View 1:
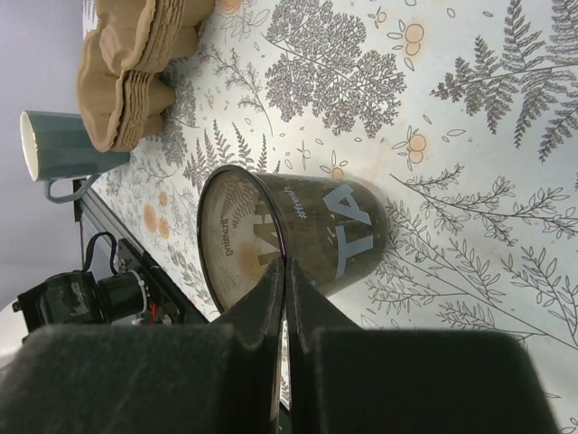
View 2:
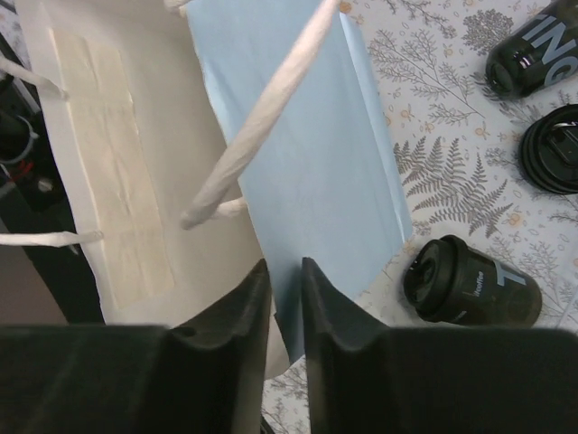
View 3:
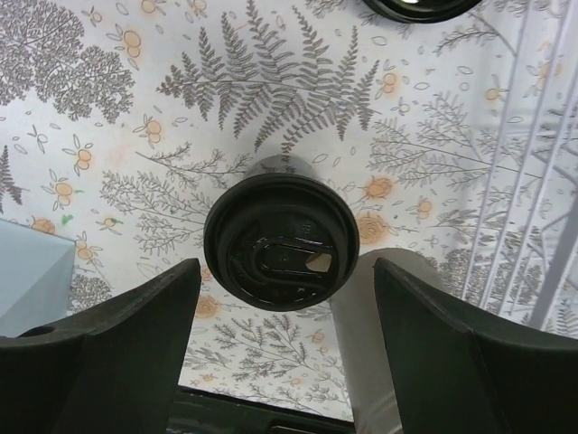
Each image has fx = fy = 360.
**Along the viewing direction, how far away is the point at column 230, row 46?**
24.4 cm

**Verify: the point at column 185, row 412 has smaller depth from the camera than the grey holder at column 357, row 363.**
no

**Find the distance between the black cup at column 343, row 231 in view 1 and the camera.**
18.0 cm

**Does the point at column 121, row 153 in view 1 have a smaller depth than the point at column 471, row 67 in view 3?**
no

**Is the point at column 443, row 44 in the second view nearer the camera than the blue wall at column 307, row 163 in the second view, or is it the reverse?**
the blue wall at column 307, row 163 in the second view

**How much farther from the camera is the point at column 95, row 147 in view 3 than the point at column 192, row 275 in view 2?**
3.8 cm

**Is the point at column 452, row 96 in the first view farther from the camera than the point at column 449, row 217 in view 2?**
no

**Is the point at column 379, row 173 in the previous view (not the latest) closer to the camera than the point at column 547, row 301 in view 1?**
no

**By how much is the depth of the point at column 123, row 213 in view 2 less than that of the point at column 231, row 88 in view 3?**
3.8 cm

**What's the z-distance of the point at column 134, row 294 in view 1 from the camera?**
49.1 cm

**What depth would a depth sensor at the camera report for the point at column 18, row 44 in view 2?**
50.7 cm

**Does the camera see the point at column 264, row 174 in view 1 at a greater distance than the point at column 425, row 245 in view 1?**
no

